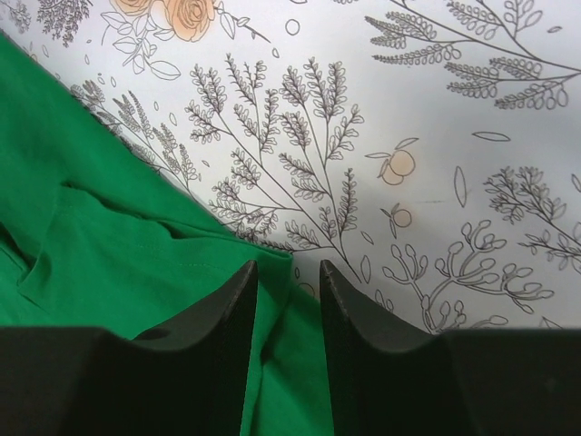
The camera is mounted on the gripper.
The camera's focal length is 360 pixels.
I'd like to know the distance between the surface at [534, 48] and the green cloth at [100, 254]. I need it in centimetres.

roughly 22.5 cm

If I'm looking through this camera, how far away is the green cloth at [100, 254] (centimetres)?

roughly 21.0 cm

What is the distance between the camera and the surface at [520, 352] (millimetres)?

roughly 32 mm

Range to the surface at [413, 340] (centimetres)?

roughly 6.9 cm

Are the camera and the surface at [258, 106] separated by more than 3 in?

yes

